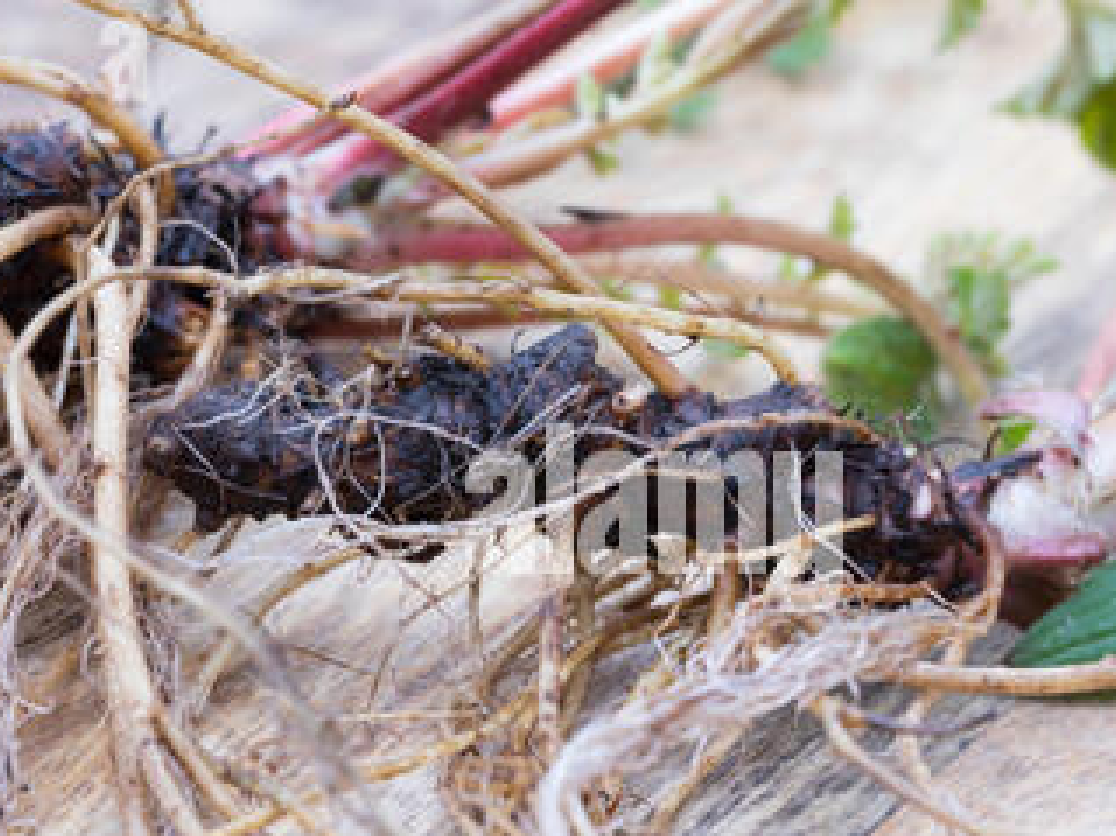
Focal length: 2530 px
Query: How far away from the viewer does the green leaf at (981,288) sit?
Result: 20.6 centimeters
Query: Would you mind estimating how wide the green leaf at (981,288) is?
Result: 1.2 centimeters
